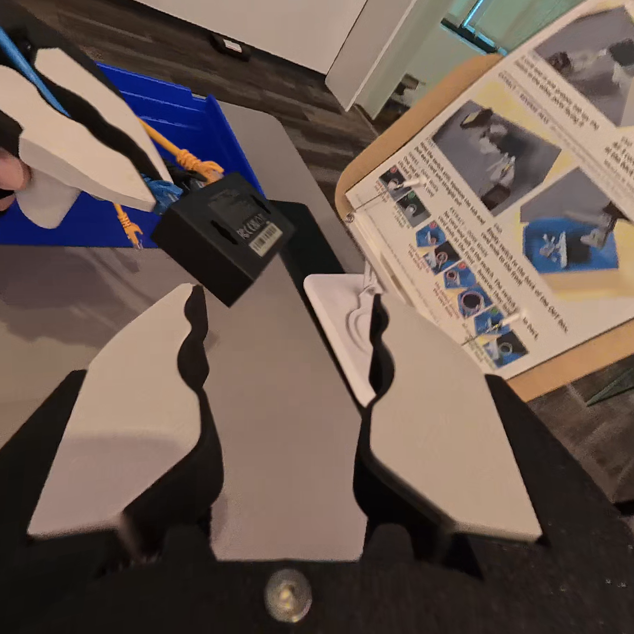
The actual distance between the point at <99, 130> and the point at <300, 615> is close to 21.5 cm.
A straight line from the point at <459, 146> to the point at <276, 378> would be 32.9 cm long.
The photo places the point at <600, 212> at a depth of 37.1 cm.
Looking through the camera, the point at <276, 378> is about 46.3 cm away.
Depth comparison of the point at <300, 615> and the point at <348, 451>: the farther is the point at <348, 451>.
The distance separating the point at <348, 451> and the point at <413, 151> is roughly 35.9 cm.
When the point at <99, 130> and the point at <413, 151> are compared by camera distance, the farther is the point at <413, 151>.
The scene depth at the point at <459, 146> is 44.0 cm.
